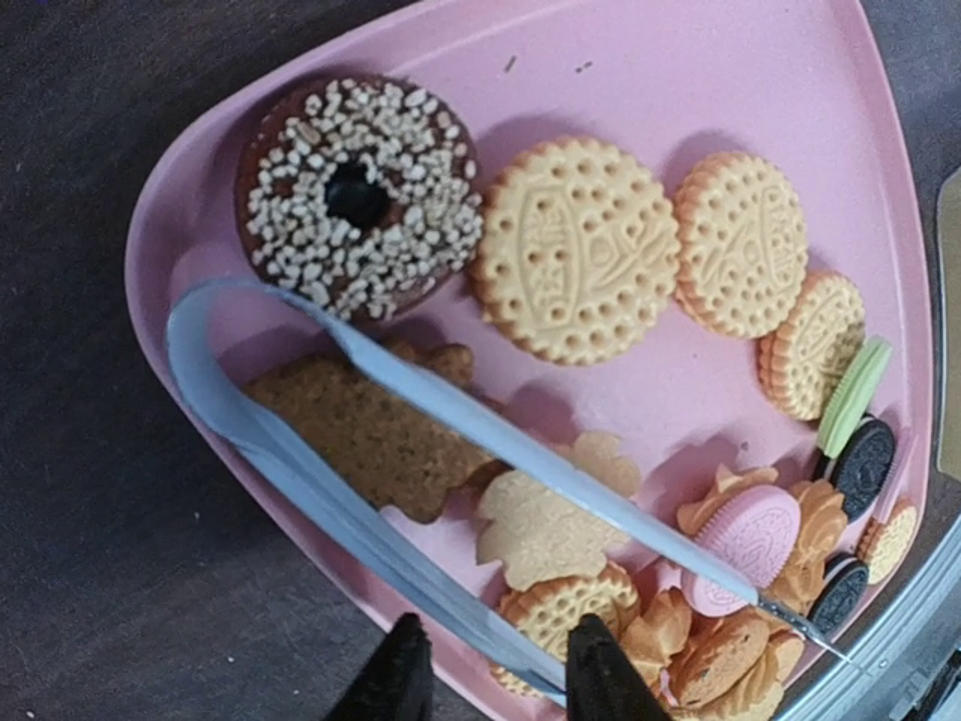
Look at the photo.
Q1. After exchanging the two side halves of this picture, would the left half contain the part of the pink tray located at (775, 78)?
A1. yes

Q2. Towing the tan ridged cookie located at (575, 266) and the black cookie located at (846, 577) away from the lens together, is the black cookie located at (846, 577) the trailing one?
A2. no

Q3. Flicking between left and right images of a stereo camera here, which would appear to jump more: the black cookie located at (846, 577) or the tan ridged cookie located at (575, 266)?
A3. the tan ridged cookie

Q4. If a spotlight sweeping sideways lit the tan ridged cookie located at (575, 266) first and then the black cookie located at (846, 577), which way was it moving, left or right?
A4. right

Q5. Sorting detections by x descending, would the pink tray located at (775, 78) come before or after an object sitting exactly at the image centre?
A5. before

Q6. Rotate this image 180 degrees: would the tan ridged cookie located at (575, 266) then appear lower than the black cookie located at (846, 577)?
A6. yes

